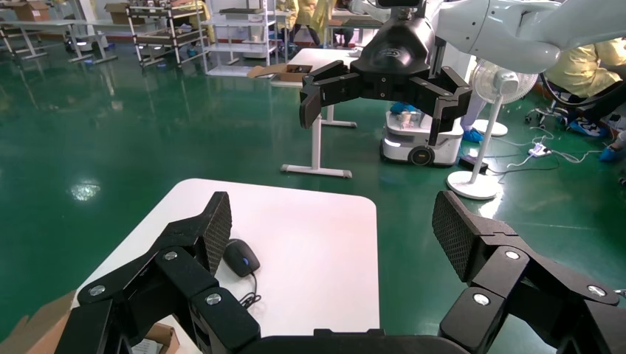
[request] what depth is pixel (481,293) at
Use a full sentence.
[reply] Relative to the camera, pixel (481,293) sits at a depth of 8.6 centimeters.
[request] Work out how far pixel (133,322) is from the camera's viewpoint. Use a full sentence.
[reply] The picture puts pixel (133,322) at a depth of 9.8 centimeters.
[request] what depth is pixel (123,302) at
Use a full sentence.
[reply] The camera is separated from pixel (123,302) by 9.2 centimeters.
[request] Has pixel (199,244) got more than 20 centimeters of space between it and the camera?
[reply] No.
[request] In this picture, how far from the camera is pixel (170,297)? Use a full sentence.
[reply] From where the picture was taken, pixel (170,297) is about 10.7 centimeters away.
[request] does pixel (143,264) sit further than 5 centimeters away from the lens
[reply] Yes.
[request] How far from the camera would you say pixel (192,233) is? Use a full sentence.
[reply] The camera is separated from pixel (192,233) by 12.2 centimeters.
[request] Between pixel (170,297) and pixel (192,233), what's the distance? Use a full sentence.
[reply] Taking depth into account, pixel (170,297) and pixel (192,233) are 2.5 centimeters apart.
